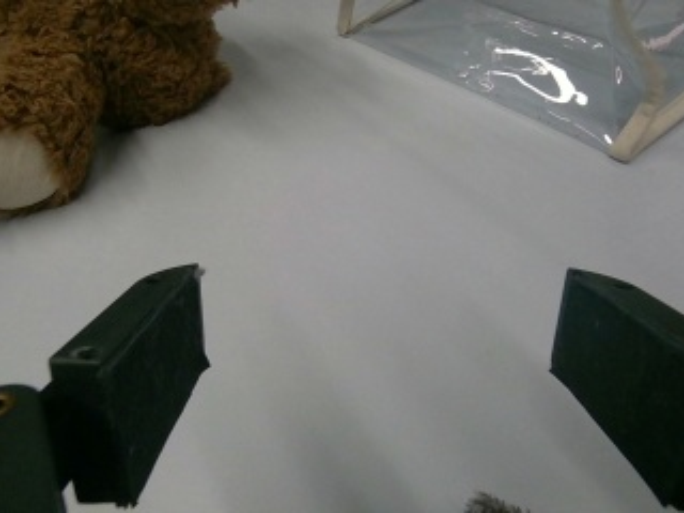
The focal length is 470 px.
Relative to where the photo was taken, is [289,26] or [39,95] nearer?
[39,95]

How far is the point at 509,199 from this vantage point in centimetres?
22.3

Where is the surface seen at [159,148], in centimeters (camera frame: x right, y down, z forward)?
(-11.9, -7.0, 29.9)

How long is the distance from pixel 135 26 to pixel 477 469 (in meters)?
0.297

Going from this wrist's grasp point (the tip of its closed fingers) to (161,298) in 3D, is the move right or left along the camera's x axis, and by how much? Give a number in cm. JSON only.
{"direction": "left", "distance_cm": 3.9}

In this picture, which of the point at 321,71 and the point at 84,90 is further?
the point at 321,71

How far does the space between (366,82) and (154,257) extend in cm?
18.8

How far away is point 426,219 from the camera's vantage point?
0.222 m

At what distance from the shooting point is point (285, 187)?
0.254m

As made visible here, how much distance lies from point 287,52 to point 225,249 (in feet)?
0.708

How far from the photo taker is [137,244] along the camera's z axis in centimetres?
23.8

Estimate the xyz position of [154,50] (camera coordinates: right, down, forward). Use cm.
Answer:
(-11.7, -12.9, 28.7)

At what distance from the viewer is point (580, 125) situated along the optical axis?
0.836ft

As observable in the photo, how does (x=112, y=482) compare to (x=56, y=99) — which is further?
(x=56, y=99)

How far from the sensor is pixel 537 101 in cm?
27.5

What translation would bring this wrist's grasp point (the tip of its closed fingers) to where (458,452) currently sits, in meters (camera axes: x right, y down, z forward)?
(0.031, 0.056, 0.036)

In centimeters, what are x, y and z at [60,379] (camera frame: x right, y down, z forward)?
(-3.8, 1.7, 6.2)

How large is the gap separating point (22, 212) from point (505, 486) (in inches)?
11.25

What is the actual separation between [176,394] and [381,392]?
9.5 cm

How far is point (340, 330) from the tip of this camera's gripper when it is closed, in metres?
0.078

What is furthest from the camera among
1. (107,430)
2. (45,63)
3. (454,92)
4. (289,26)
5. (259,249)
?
(289,26)

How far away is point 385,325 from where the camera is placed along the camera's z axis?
0.185 metres

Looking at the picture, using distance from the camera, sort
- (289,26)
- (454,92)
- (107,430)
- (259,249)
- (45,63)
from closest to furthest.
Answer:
(107,430)
(259,249)
(45,63)
(454,92)
(289,26)

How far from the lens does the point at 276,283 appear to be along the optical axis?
208 millimetres

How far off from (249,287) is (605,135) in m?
0.199

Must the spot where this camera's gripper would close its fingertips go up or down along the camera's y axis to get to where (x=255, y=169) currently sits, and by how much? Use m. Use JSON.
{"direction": "up", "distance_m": 0.057}

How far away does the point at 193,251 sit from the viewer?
22.9cm
